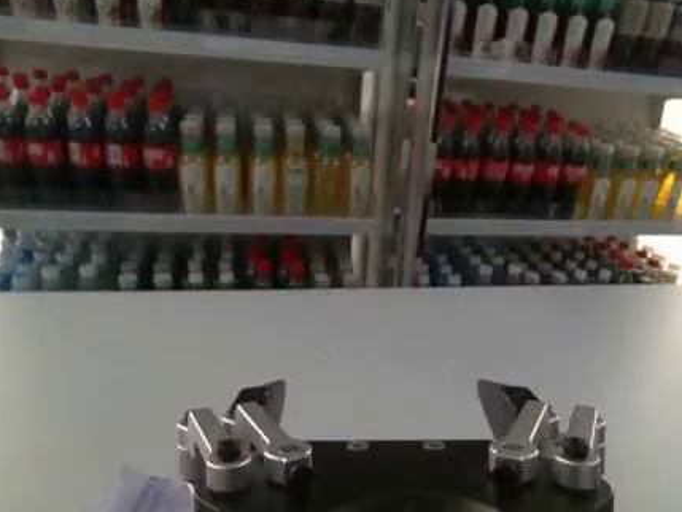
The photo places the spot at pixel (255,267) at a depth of 122.1 centimetres.
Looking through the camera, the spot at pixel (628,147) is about 129.8 centimetres away.
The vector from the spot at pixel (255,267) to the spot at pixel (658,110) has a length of 137.0 centimetres.
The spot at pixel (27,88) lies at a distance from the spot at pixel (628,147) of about 139.6 centimetres.
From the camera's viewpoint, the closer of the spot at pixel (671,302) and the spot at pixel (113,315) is the spot at pixel (113,315).
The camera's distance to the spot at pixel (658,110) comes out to 164.0 centimetres.
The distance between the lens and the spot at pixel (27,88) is 111.9 centimetres.
